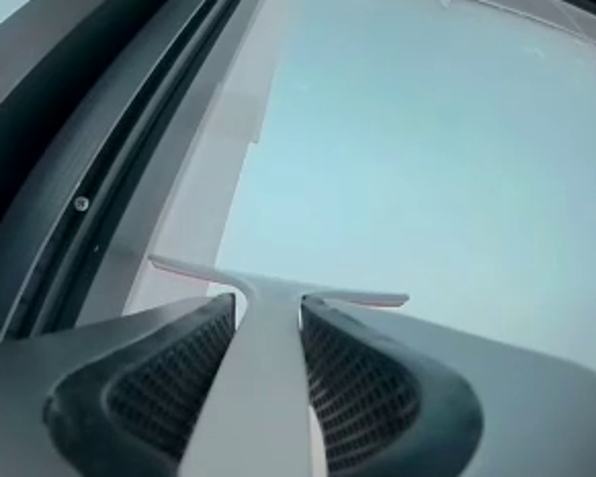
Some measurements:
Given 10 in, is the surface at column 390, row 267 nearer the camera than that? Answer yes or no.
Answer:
yes
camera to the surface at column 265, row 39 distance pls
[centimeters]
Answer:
29.2
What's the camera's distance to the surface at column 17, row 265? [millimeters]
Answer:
102
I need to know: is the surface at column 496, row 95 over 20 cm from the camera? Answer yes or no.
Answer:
yes
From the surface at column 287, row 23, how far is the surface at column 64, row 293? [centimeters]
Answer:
35.3
